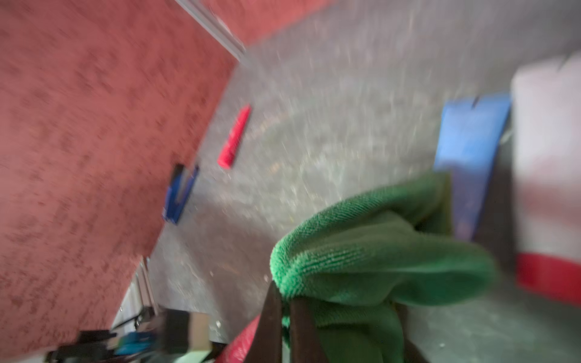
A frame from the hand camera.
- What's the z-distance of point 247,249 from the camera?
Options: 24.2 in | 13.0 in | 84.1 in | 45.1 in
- 13.0 in
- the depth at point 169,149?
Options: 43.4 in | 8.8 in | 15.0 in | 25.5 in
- 25.5 in
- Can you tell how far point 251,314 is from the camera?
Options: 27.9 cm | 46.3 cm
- 27.9 cm
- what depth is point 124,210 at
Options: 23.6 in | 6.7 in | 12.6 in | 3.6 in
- 23.6 in
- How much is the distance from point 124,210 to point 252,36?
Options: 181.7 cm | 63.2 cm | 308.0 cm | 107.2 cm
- 63.2 cm
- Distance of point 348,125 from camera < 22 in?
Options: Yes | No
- Yes
